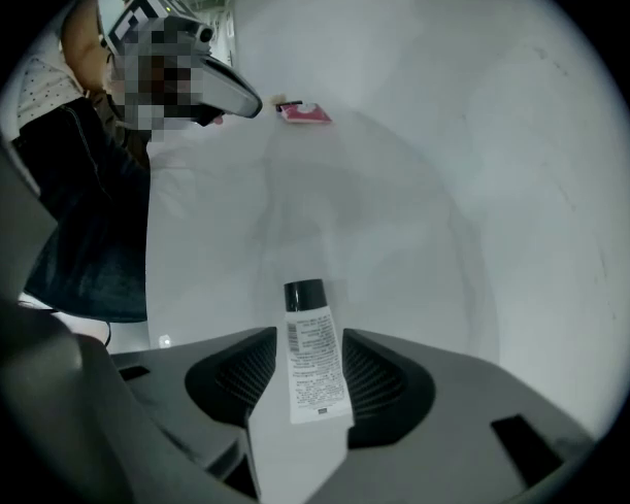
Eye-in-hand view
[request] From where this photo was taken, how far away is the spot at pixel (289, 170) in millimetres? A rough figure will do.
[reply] 214
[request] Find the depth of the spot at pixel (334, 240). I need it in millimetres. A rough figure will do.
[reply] 172
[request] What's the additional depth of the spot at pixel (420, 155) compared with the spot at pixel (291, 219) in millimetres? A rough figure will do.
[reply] 96
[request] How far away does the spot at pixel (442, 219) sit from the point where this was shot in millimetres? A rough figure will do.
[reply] 202
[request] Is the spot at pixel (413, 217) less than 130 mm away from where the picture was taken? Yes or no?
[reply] no
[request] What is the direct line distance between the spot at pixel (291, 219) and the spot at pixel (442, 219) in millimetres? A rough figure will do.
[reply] 230
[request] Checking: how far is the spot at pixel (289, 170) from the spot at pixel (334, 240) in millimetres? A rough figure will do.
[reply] 132
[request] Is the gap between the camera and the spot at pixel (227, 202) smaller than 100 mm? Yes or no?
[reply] no
